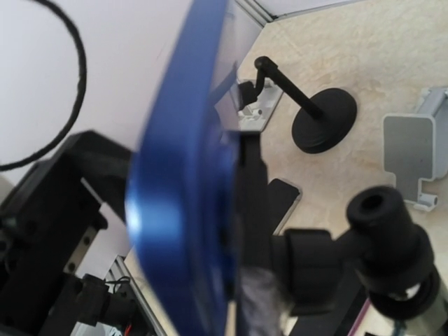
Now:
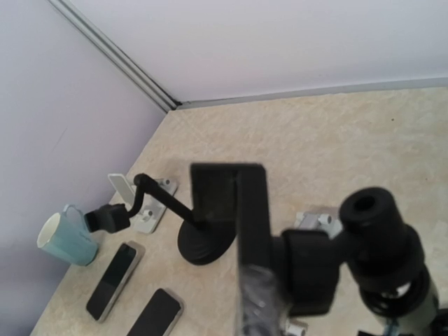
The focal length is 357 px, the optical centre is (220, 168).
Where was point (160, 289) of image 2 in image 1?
[276, 179]
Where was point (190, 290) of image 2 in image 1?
[307, 177]
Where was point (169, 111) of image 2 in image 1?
[266, 24]
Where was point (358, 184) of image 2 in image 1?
out of view
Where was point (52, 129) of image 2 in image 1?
[152, 43]
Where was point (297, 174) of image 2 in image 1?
[414, 60]
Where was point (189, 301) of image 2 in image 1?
[307, 187]
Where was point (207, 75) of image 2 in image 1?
out of view
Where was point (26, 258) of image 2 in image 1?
hidden
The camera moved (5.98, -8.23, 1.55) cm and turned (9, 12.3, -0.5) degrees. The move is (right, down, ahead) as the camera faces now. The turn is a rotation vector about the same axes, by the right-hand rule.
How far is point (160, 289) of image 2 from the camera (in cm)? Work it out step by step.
Match in image 1: (276, 179)
Lens distortion: too large to triangulate
Depth by eye ≈ 52.9 cm
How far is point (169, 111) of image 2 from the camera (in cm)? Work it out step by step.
Match in image 1: (266, 24)
Lens distortion: too large to triangulate
Depth by eye ≈ 93.2 cm
